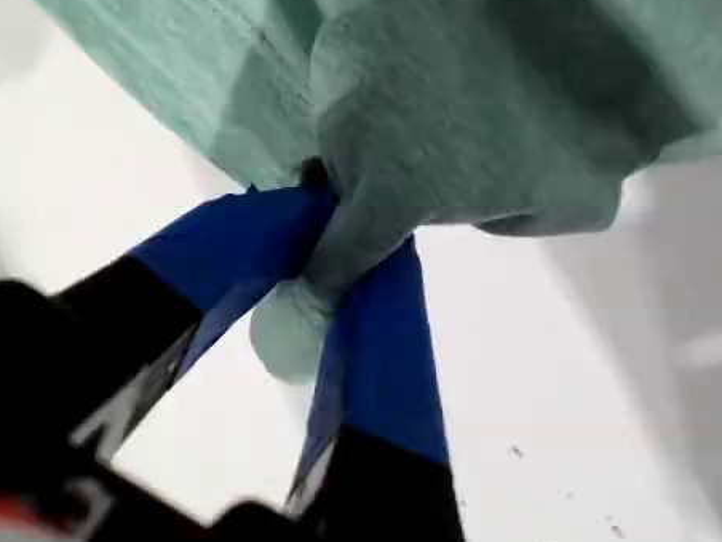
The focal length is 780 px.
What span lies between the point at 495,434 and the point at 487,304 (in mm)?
47

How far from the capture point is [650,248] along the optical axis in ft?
0.602

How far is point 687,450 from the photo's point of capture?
0.683 feet

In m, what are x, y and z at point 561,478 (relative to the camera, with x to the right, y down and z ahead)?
(0.059, 0.061, 0.234)

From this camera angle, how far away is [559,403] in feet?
0.720

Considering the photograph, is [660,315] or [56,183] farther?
[56,183]

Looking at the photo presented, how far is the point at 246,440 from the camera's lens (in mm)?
299

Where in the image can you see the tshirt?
(531,48)

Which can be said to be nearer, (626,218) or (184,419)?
(626,218)

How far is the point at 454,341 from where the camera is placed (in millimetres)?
225

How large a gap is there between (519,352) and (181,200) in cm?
11.5

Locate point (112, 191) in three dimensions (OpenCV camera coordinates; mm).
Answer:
(-83, -27, 262)

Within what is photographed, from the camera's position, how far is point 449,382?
0.768 feet

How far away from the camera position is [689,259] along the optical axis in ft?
0.593

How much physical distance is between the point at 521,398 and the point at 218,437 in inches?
5.25

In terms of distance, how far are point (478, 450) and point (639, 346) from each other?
6.7 centimetres

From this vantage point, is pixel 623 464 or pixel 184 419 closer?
pixel 623 464

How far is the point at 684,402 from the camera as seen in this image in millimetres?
201
